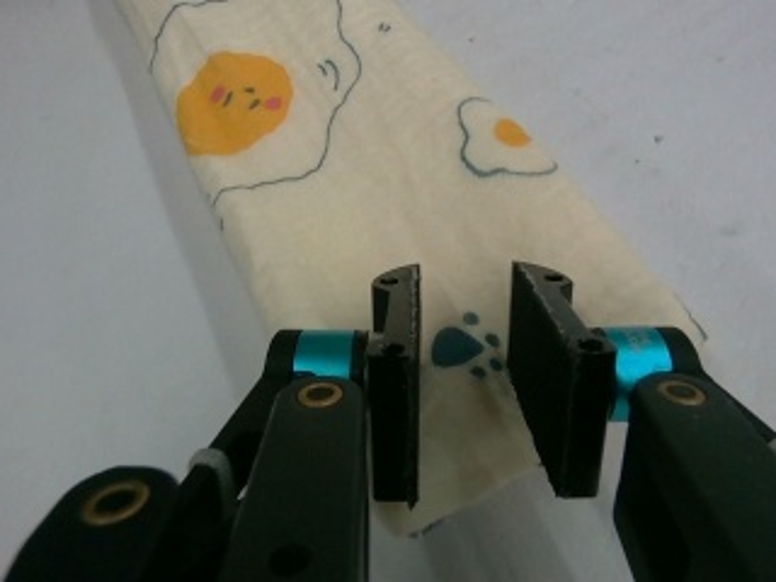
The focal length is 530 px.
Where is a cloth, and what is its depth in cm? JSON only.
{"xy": [372, 173], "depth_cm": 14.3}
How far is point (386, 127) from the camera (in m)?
0.152
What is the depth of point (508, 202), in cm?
12.4
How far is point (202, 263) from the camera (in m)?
0.144
